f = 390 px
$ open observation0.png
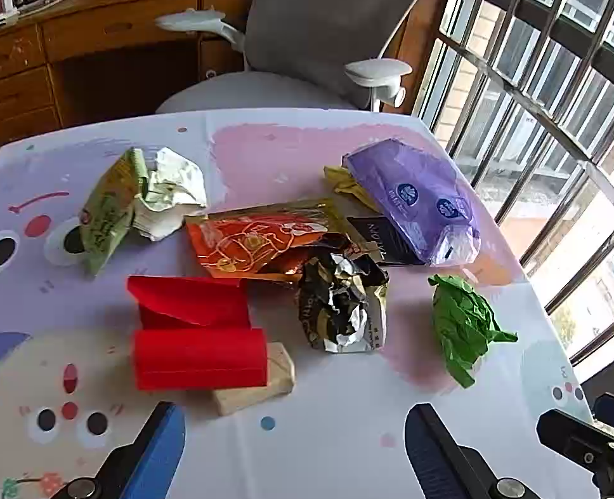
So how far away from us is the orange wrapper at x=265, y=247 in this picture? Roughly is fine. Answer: 13 inches or so.
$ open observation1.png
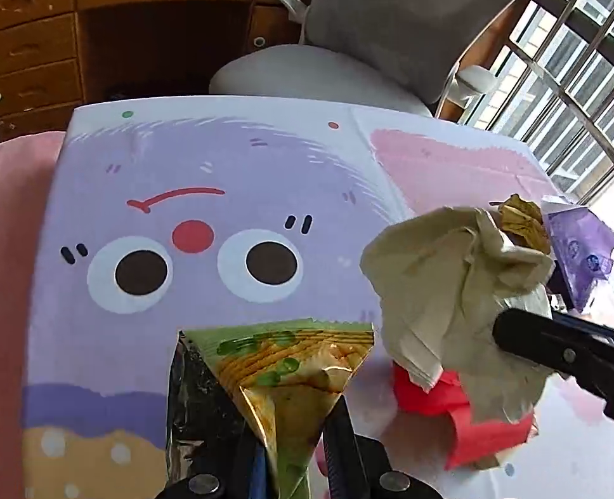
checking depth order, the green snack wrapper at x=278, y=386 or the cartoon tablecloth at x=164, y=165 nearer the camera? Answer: It looks like the green snack wrapper is nearer.
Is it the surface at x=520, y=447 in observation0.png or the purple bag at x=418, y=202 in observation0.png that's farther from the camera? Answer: The purple bag at x=418, y=202 in observation0.png is the more distant one.
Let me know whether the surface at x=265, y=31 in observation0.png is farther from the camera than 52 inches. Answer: no
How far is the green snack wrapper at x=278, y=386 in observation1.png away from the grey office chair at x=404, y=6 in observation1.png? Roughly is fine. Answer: Around 38 inches, point to point.
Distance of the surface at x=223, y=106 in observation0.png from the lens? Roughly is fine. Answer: 35 inches.
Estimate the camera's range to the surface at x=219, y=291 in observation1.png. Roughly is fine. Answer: About 11 inches.
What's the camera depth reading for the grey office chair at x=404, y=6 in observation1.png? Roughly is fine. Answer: About 31 inches.
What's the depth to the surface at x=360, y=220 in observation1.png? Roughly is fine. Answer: 14 inches, roughly.
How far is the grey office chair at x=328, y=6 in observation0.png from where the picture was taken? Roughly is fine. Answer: Depth: 33 inches.
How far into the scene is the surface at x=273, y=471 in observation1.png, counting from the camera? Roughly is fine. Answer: That's 3 inches.
